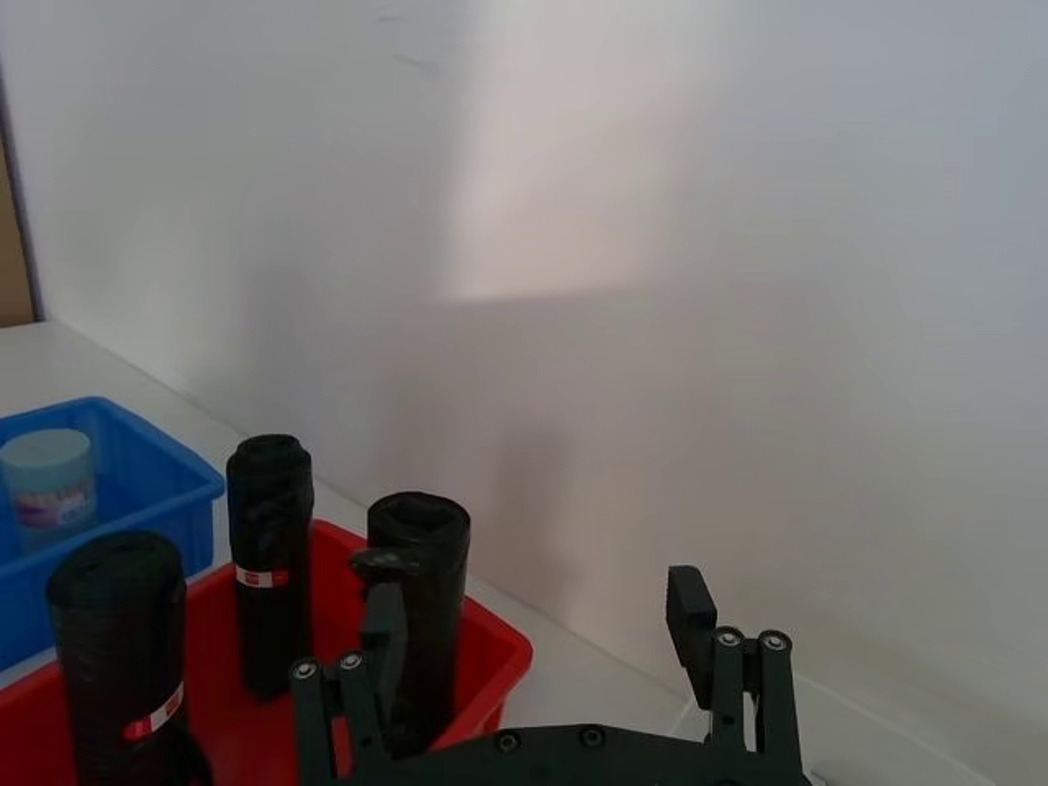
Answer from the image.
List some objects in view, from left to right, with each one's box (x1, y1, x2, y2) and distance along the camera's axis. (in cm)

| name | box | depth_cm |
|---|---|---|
| red plastic bin | [0, 521, 532, 786] | 35.0 |
| blue plastic bin | [0, 398, 224, 670] | 48.6 |
| jar with teal lid | [0, 429, 97, 552] | 40.5 |
| black plastic bag roll | [46, 532, 211, 786] | 22.7 |
| black plastic bag roll | [226, 434, 314, 699] | 31.9 |
| black plastic bag roll | [352, 491, 470, 758] | 27.9 |

